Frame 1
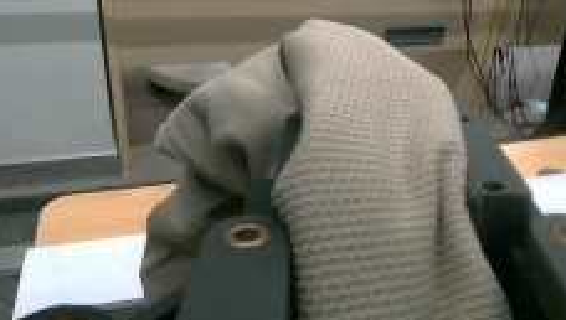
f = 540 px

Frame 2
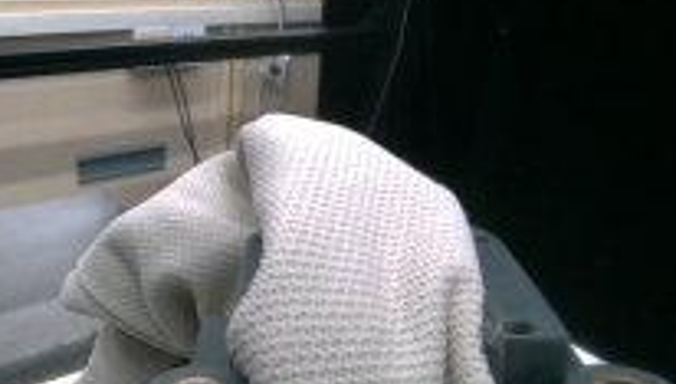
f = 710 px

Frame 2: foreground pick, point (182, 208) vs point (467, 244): point (467, 244)
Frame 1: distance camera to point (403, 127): 9 cm
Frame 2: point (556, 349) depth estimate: 8 cm
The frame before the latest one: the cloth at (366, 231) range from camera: 8 cm
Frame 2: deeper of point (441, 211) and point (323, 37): point (323, 37)
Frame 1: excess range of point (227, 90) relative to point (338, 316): 7 cm
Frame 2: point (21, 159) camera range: 142 cm
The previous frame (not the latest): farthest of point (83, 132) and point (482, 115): point (482, 115)
